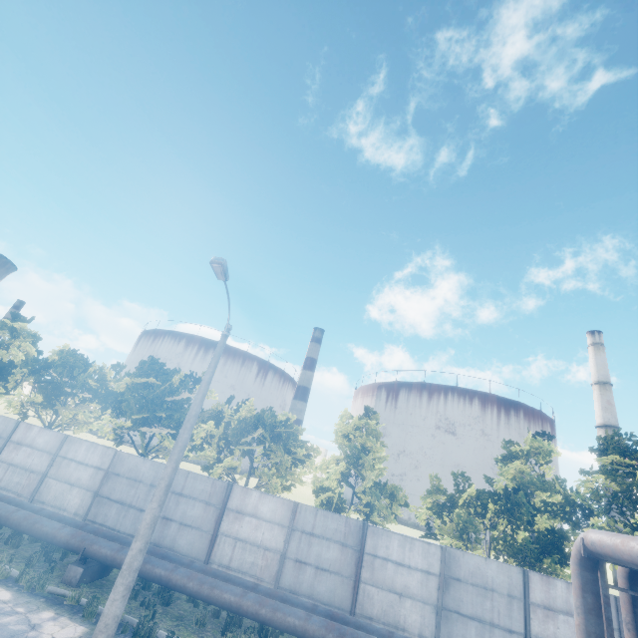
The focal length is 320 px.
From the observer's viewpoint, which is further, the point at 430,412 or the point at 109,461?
the point at 430,412

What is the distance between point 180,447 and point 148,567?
161 inches

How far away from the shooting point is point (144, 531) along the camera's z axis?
883cm

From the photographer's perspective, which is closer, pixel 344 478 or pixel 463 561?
pixel 463 561

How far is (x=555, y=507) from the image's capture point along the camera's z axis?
58.0 ft

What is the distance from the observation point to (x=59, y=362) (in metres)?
21.8

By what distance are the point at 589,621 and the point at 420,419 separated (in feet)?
233

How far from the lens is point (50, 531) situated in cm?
1083

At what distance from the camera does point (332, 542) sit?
1246cm

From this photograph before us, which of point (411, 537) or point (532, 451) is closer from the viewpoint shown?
point (411, 537)

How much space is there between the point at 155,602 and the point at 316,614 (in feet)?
16.5

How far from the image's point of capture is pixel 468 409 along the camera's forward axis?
7231 centimetres

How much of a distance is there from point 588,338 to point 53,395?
326 ft

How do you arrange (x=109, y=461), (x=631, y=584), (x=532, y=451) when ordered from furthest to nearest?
(x=532, y=451), (x=109, y=461), (x=631, y=584)

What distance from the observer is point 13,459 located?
595 inches

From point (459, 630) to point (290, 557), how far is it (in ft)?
20.5

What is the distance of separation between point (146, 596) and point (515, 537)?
49.2 feet

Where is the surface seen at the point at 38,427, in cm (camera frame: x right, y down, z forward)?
(-1384, 533, 1573)

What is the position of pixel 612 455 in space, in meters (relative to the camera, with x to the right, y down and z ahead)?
(13.92, 6.45, 15.12)

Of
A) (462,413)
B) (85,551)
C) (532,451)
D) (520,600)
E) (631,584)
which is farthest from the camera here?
(462,413)

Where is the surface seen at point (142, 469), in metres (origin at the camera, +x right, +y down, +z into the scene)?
(-7.90, 6.70, 14.24)

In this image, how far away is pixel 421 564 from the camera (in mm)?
11742

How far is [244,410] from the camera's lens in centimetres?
1850
